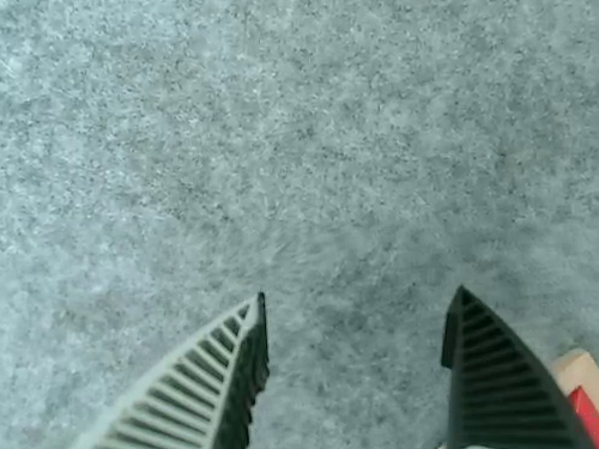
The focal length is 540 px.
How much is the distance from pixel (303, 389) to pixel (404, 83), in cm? ~12.2 cm
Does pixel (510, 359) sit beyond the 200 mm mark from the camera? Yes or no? no
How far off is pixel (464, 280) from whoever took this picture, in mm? ~207 mm
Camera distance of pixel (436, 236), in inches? ~8.1 in
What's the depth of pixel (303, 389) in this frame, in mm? ~198 mm
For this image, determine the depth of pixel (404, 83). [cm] ~20.8 cm
